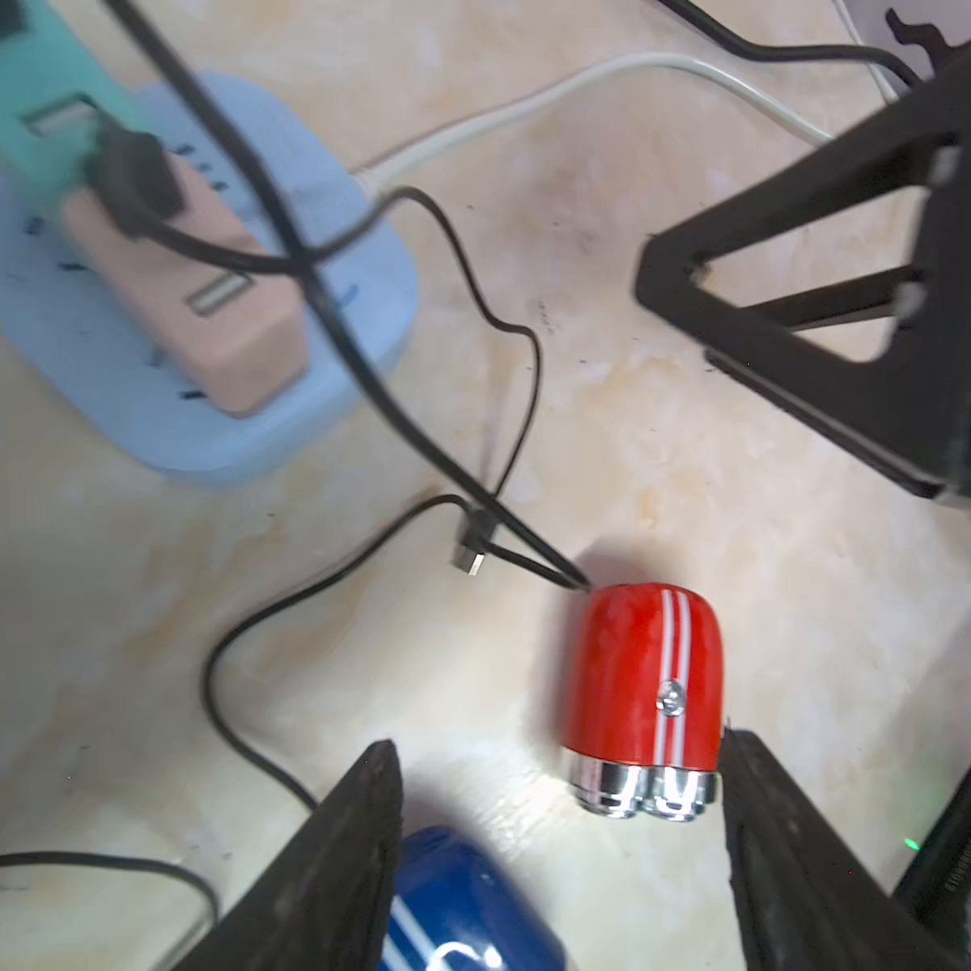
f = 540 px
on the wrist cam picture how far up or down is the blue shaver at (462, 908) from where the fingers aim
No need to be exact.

Just 8 cm down.

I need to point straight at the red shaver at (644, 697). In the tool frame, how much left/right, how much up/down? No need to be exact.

Go 3 cm to the right and 5 cm down.

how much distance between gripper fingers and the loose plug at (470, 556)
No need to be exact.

Around 11 cm, I'd say.

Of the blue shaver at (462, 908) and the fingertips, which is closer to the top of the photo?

The fingertips are nearer the top of the photo than the blue shaver at (462, 908).

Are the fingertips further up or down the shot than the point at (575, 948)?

In the shot, the fingertips appear further up.

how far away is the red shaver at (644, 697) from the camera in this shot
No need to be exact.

That's 18 cm.

